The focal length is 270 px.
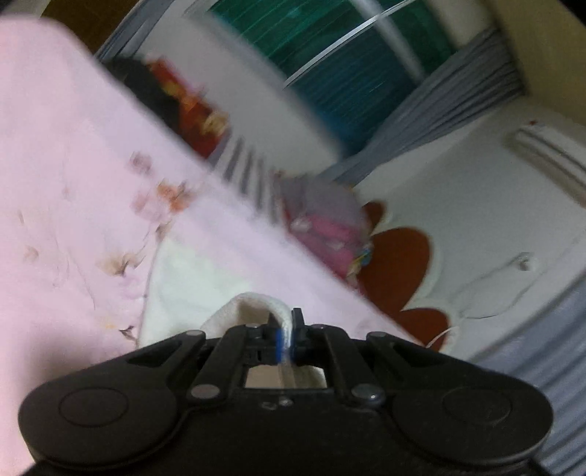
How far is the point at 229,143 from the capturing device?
4.673ft

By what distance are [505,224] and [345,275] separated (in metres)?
1.006

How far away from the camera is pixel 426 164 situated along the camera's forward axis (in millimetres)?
1864

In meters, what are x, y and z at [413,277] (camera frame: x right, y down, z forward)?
(0.700, 0.164, 1.394)

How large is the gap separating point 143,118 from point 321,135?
153.8 cm

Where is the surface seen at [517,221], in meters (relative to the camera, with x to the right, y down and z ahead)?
(1.288, -0.150, 1.107)

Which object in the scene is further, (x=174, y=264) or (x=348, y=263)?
(x=348, y=263)

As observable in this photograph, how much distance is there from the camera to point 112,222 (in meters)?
0.233

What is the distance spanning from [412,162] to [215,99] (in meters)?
1.481

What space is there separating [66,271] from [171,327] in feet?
0.360

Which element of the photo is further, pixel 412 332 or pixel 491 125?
pixel 491 125

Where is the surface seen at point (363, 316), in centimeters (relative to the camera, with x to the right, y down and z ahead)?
(20.0, 18.0, 68.3)

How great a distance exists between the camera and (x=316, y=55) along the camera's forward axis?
1.393 m

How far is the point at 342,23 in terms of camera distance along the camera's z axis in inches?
49.19

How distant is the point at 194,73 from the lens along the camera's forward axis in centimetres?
133.2

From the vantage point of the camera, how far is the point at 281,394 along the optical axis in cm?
6.0

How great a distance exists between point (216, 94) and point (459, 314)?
6.077 feet

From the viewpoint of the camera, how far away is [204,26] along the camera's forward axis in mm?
1148

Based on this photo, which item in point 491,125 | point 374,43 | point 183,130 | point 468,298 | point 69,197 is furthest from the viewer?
point 491,125

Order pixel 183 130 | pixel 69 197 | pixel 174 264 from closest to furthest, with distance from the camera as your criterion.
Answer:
pixel 69 197, pixel 174 264, pixel 183 130

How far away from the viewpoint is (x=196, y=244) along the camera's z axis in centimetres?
33.1

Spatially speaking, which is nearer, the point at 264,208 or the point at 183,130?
the point at 183,130

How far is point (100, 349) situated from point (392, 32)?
2061 millimetres
